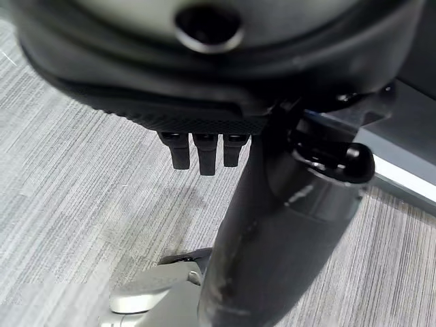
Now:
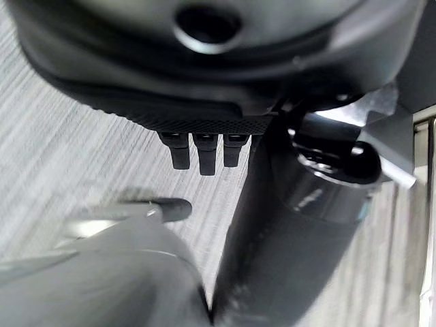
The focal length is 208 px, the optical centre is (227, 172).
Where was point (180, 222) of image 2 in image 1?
hidden
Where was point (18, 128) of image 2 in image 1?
[81, 179]
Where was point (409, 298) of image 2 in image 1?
out of view
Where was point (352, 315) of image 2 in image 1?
out of view
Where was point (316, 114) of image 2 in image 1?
moved
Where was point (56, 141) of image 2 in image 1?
[112, 191]
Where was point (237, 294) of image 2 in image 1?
on the gripper
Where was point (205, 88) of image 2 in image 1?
on the gripper
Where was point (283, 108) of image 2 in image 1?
on the gripper
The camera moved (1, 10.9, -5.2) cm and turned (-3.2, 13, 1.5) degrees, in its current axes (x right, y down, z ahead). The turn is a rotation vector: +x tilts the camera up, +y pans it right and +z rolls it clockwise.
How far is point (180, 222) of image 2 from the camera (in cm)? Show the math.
Same point in image 1: hidden, so can't triangulate
Depth by eye ≈ 58.6 cm
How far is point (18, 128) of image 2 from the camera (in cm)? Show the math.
Same point in image 1: (81, 179)
Lens distortion: small
Corrected for the turn = (81, 179) rotated by (3.2, -13, -1.5) degrees = (-4, 173)
Shift in y = 173 - 128 = 45 px
Pixels from centre = 173 - 172 = 1 px
Depth = (focal length · move down - pixels from centre · move ahead) / shift = (208 · 10.9 - 1 · (-5.2)) / 45 = (2267.2 - (-5.2)) / 45 = 2272.4 / 45 = 50.5 cm
